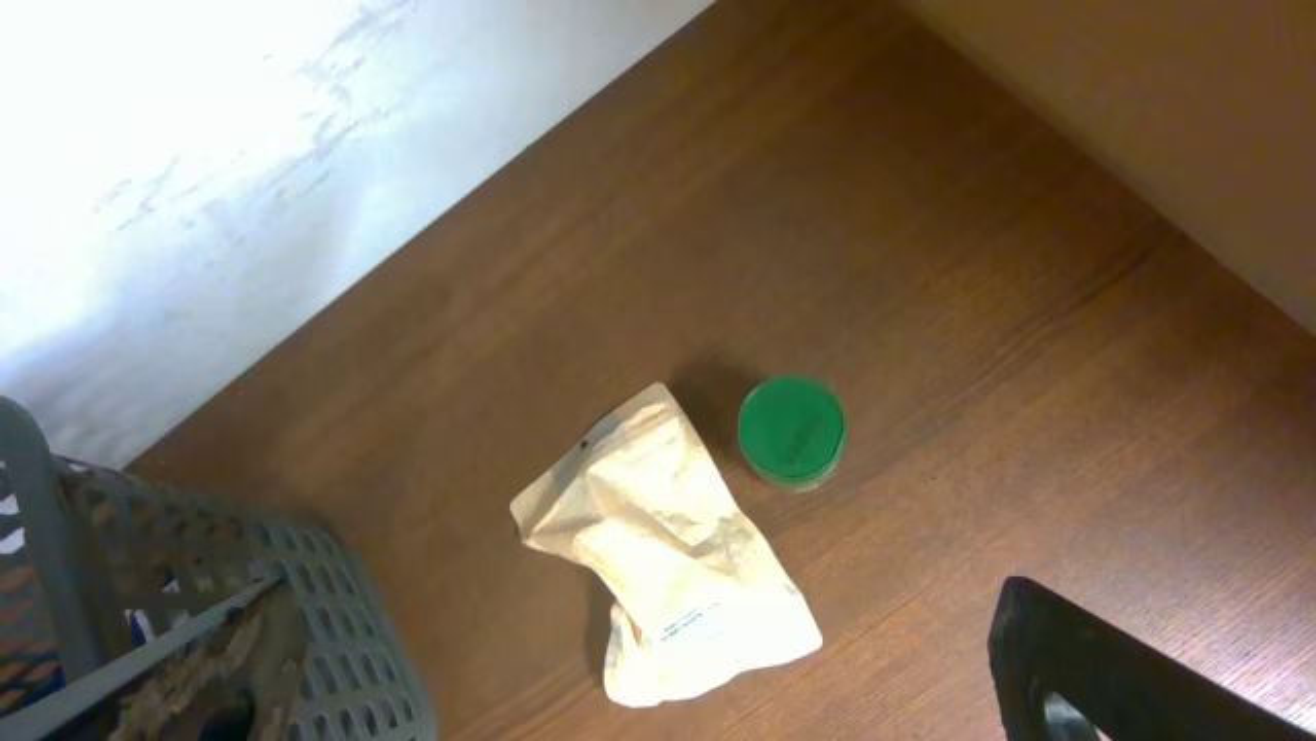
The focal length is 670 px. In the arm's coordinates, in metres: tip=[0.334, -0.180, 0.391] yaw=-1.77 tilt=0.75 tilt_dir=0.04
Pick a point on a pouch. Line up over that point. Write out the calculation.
Pouch: pixel (669, 556)
Where the gripper would land: (778, 582)
Error right in the picture ≈ -0.070 m
Error up in the picture ≈ 0.015 m
Picture right, in the arm's axes = (cos(yaw), sin(yaw)) = (cos(-1.77), sin(-1.77)) = (-0.198, -0.980)
Picture up, in the arm's axes = (-sin(yaw), cos(yaw)) = (0.980, -0.198)
Move = error right * picture right + error up * picture up = -0.070 * (-0.198, -0.980) + 0.015 * (0.980, -0.198) = (0.029, 0.066) m
New position = tip + move = (0.334, -0.180) + (0.029, 0.066) = (0.363, -0.114) m
Length of the move = sqrt(0.029^2 + 0.066^2) = 0.072 m
Lined up before the move (within 0.02 m)? 0.072 >= 0.02, so no
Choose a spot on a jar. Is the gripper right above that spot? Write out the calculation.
Jar: pixel (792, 431)
Where the gripper would land: (778, 582)
Error right in the picture ≈ 0.016 m
Error up in the picture ≈ 0.090 m
Picture right, in the arm's axes = (cos(yaw), sin(yaw)) = (cos(-1.77), sin(-1.77)) = (-0.198, -0.980)
Picture up, in the arm's axes = (-sin(yaw), cos(yaw)) = (0.980, -0.198)
Move = error right * picture right + error up * picture up = 0.016 * (-0.198, -0.980) + 0.090 * (0.980, -0.198) = (0.085, -0.034) m
New position = tip + move = (0.334, -0.180) + (0.085, -0.034) = (0.419, -0.214) m
Length of the move = sqrt(0.085^2 + (-0.034)^2) = 0.092 m
Lined up (within 0.02 m)? 0.092 >= 0.02, so no
